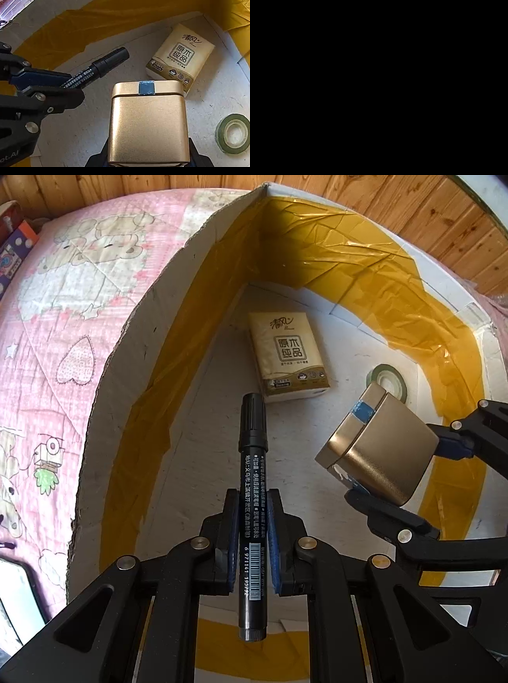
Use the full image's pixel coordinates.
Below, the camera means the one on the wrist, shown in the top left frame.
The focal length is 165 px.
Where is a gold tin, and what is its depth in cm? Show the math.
Pixel: (147, 126)
Opposite edges: (109, 125), (187, 123)
Apparent size = √((187 - 109)² + (125 - 123)²) = 78 px
Actual size ≈ 4.5 cm
Distance from the camera = focal length × actual size / apparent size = 165 × 4.5 / 78 = 9.5 cm
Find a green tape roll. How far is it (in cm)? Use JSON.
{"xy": [233, 134], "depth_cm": 17.4}
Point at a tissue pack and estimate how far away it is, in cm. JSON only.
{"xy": [180, 57], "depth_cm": 17.4}
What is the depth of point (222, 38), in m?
0.201
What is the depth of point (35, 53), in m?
0.140
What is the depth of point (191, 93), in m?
0.191
